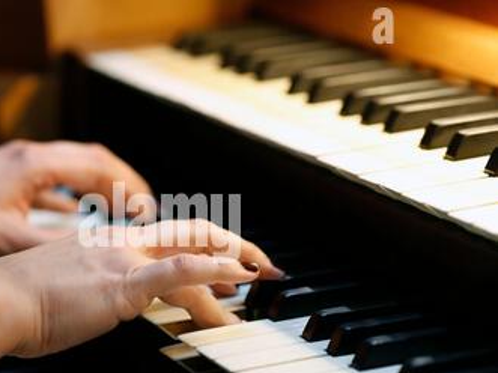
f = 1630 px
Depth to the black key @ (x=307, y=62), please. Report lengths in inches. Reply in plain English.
As far as I can tell, the black key @ (x=307, y=62) is 41.4 in from the camera.

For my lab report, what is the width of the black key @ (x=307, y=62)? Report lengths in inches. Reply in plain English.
The real width of the black key @ (x=307, y=62) is roughly 0.4 in.

